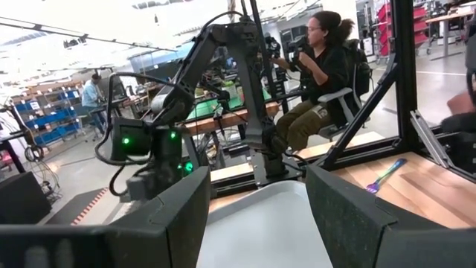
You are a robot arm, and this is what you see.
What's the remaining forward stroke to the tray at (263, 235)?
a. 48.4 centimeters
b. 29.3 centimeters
b. 29.3 centimeters
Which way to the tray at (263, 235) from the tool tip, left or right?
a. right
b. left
a. right
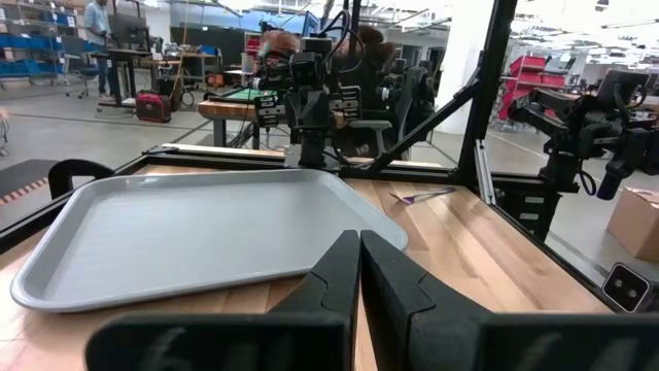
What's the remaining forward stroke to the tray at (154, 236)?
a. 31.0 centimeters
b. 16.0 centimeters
a. 31.0 centimeters
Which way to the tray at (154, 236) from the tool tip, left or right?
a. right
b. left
b. left
